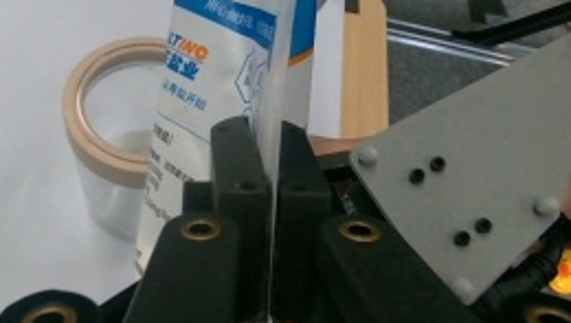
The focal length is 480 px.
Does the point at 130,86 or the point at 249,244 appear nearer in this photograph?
the point at 249,244

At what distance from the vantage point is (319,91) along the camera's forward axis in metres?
0.371

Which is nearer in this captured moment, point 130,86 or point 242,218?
point 242,218

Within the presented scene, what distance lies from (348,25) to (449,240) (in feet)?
1.017

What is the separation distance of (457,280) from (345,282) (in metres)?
0.101

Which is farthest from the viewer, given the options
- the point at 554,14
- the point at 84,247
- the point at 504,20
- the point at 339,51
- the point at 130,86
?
the point at 504,20

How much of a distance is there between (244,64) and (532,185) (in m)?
0.094

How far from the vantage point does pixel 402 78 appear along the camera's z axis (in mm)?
1307

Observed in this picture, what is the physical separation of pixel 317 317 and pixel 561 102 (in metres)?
0.109

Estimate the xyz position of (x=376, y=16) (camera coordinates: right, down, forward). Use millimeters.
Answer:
(81, -133, 453)

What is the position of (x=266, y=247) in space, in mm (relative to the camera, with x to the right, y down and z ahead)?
(-4, 16, 88)

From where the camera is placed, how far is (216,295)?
0.203 ft

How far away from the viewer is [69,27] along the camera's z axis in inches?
13.54

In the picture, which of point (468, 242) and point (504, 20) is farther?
point (504, 20)

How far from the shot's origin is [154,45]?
23.6cm

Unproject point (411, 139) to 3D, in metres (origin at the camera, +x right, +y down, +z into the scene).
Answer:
(0.039, -0.007, 0.156)

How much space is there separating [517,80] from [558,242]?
2.97 inches

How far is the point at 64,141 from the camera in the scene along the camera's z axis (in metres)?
0.296

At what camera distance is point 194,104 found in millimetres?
151

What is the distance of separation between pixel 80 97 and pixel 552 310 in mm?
199

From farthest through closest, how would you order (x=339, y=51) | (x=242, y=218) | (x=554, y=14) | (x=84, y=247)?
1. (x=554, y=14)
2. (x=339, y=51)
3. (x=84, y=247)
4. (x=242, y=218)

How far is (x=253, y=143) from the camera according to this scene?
0.349 ft

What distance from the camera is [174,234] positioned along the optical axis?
7.5cm
